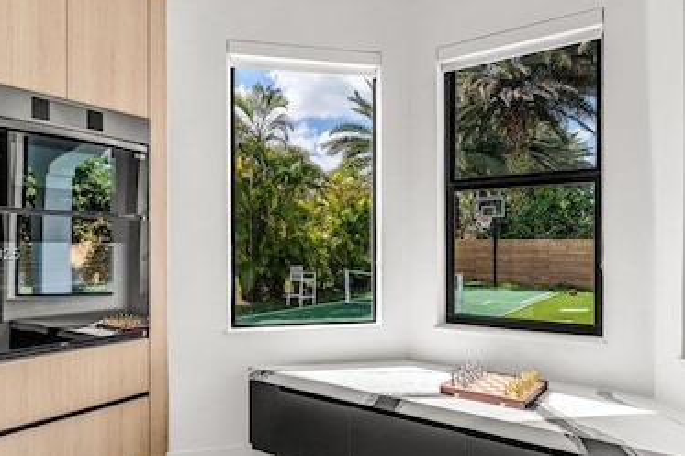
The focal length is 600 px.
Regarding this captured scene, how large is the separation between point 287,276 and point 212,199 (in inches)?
24.0

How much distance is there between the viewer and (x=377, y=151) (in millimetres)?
3579

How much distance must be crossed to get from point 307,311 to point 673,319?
1.90 m

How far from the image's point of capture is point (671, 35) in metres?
2.51

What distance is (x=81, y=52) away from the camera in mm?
2812

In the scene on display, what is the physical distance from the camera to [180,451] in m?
3.19

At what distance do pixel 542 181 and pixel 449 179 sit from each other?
0.55 meters

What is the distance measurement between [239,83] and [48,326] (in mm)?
1627

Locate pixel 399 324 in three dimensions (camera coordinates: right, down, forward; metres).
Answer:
(0.34, 0.57, 3.51)

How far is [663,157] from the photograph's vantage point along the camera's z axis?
2.54m

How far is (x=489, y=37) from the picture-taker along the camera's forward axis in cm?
319

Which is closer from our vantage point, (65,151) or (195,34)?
(65,151)

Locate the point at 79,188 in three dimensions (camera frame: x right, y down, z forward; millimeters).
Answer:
(-1175, -172, 2794)

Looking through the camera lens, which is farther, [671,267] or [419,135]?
[419,135]

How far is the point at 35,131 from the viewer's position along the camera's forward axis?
2.61 m

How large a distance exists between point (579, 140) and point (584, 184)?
8.8 inches

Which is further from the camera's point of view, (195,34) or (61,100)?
(195,34)

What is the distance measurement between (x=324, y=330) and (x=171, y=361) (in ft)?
2.73

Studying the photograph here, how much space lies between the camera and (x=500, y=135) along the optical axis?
325cm

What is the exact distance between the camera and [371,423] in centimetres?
269

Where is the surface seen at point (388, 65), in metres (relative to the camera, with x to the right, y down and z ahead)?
(0.27, -0.94, 3.54)
